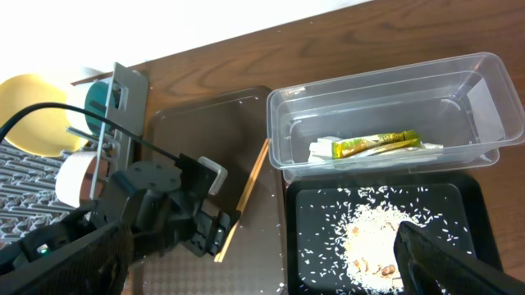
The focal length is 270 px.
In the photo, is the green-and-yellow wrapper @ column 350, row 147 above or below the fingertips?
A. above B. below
A.
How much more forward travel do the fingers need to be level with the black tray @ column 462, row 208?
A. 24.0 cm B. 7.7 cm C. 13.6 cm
A.
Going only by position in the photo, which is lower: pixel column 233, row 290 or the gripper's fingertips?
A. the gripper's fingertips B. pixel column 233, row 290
B.
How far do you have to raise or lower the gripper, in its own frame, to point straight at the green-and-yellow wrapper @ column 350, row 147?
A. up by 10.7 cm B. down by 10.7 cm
B.
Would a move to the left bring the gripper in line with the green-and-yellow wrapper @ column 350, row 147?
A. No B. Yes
A.
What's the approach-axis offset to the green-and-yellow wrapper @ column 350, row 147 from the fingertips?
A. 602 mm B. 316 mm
B.
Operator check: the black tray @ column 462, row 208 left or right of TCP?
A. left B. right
B.
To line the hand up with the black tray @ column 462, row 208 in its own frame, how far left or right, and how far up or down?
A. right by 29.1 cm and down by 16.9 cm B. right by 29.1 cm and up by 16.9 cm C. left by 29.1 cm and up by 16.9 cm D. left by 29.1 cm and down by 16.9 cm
A.
